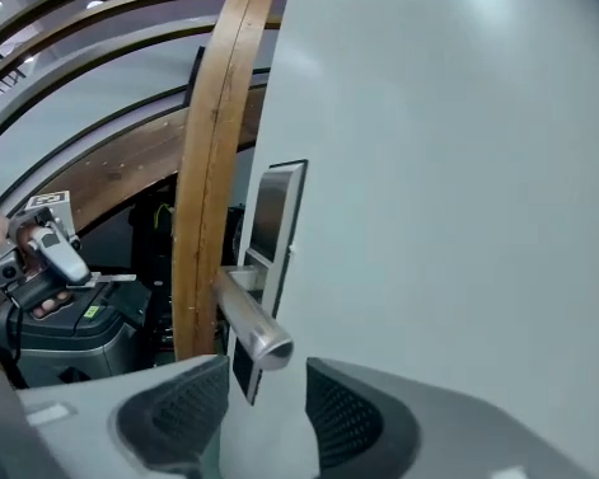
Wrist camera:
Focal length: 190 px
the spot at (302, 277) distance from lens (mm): 160
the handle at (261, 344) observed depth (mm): 99
